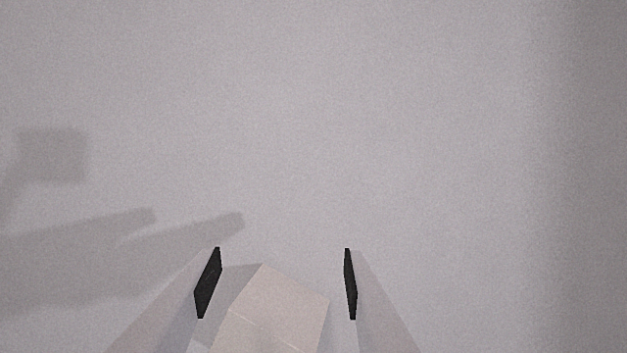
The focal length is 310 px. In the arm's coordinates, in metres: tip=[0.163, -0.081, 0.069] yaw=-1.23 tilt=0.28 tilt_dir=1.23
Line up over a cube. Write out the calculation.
Cube: pixel (272, 317)
Going straight down, the gripper lands at: (320, 201)
Error right in the image ≈ -0.019 m
Error up in the image ≈ -0.056 m
Image right, in the arm's axes = (cos(yaw), sin(yaw)) = (cos(-1.23), sin(-1.23)) = (0.334, -0.942)
Image up, in the arm's axes = (-sin(yaw), cos(yaw)) = (0.942, 0.334)
Move = error right * image right + error up * image up = -0.019 * (0.334, -0.942) + (-0.056) * (0.942, 0.334) = (-0.059, -0.001) m
Target = tip + move = (0.163, -0.081) + (-0.059, -0.001) = (0.104, -0.082) m
Length of the move = sqrt((-0.059)^2 + (-0.001)^2) = 0.059 m
Lined up before the move (within 0.02 m)? 0.059 >= 0.02, so no
